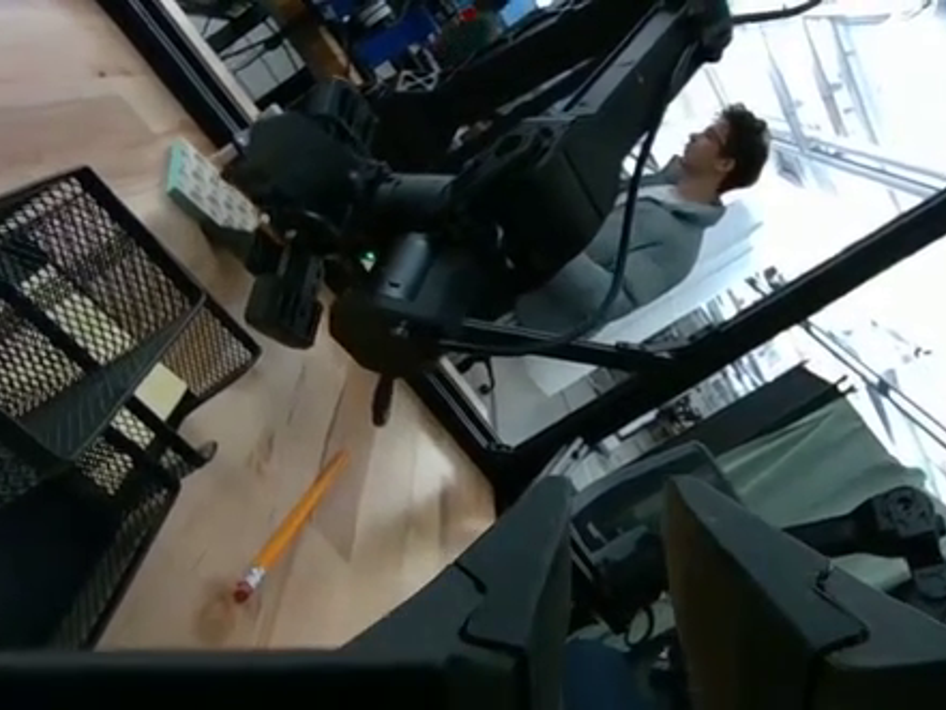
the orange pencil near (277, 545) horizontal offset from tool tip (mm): 161 left
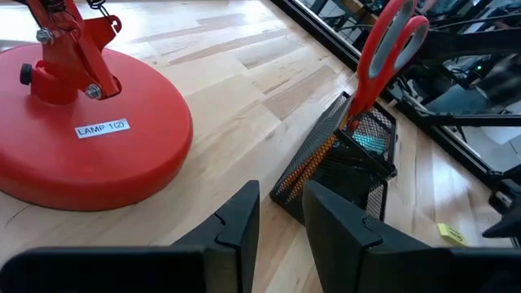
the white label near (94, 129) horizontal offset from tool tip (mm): 125 left
